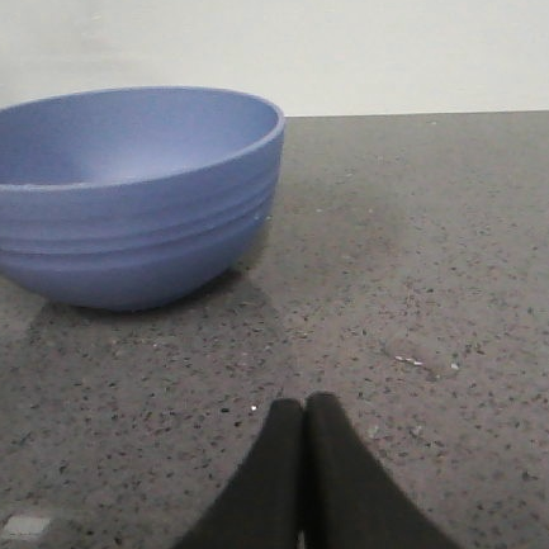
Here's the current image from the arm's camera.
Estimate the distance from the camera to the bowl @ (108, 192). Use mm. About 209 millimeters.
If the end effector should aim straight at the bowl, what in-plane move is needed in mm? Left: 66 millimeters, then up: 23 millimeters.
